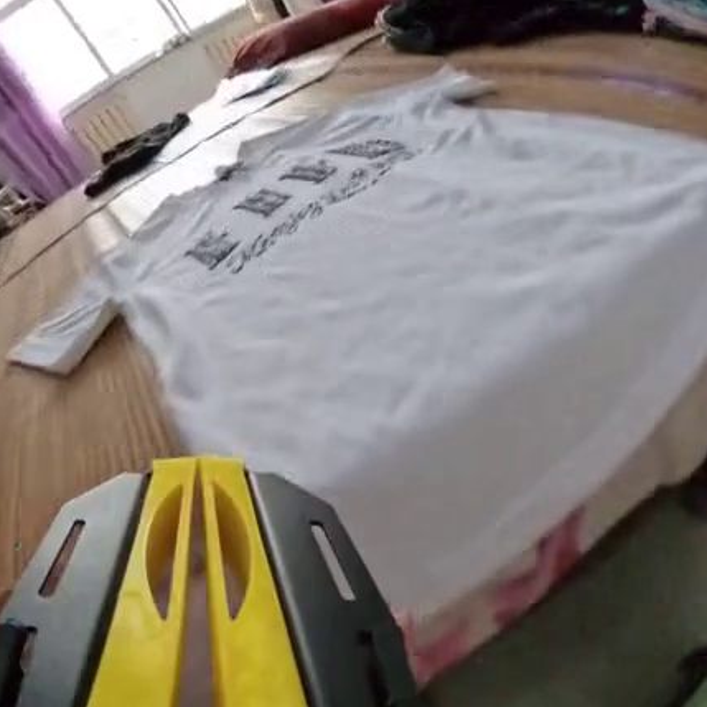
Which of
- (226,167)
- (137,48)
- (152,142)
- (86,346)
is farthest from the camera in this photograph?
(137,48)

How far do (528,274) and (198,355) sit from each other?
0.358 m

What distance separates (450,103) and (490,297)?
64.8cm

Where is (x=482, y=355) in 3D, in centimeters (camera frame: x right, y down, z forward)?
(10.5, -0.2, 39.2)

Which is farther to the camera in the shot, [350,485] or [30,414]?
[30,414]

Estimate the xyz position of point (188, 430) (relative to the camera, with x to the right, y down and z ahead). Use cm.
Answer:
(-14.9, 6.8, 40.5)

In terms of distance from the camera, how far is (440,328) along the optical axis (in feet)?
1.413

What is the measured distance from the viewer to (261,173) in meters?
0.949

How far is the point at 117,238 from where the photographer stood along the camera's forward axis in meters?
1.036

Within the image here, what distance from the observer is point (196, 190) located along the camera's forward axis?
1.035 metres

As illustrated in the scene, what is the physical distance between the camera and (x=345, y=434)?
0.369 meters

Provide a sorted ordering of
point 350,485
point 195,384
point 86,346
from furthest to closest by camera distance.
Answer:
1. point 86,346
2. point 195,384
3. point 350,485

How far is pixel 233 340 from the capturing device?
1.709ft

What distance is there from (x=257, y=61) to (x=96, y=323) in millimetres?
2133

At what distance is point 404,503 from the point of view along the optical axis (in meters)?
0.317

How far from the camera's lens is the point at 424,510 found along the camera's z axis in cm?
31.2

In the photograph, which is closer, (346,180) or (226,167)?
(346,180)

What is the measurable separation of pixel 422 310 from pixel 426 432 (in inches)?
5.71

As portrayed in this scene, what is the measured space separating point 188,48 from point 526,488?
20.411 feet

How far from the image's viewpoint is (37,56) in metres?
3.973

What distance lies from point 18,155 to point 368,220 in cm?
516.7

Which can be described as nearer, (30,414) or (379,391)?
(379,391)

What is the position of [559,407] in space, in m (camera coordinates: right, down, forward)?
(0.151, 0.032, 0.335)
